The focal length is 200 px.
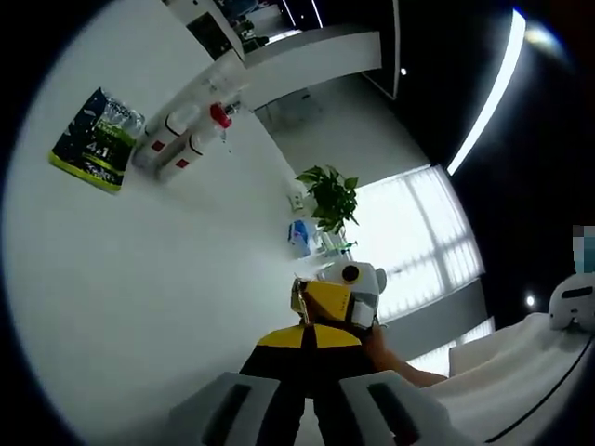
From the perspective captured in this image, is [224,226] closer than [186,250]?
No

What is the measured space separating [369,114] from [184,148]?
10.678 feet

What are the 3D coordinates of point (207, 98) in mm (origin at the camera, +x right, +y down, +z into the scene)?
(-120, -167, 174)

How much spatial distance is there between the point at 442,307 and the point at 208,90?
2.79 metres

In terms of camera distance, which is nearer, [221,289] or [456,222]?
[221,289]

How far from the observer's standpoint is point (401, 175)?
236.1 cm

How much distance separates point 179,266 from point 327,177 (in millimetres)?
936

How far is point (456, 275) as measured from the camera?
77.89 inches

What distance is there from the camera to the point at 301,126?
2814 mm

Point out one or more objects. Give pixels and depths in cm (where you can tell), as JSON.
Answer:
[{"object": "white table", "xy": [167, 269], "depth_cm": 19.8}, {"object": "dark green sachet", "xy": [97, 139]}, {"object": "potted plant", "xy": [326, 196], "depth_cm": 99.5}, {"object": "thin gold sachet", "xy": [298, 300]}]

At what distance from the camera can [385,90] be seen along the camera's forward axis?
246.1 cm

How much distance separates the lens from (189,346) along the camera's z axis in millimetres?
179

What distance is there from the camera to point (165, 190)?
22.9cm

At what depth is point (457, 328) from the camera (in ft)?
5.96

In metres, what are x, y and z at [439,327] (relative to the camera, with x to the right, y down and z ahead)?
(1.711, 1.180, 1.898)

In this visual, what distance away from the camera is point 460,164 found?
1.64 meters

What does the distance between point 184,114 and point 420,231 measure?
8.485 ft

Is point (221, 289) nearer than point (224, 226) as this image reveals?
Yes
